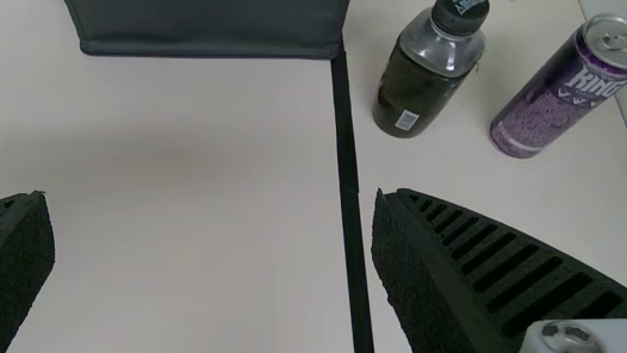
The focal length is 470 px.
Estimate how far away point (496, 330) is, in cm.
6.9
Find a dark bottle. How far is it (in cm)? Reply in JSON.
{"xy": [429, 67], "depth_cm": 39.4}
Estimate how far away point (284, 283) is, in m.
0.433
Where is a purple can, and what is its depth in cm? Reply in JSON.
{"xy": [563, 90], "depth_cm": 39.4}
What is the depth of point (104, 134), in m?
0.496
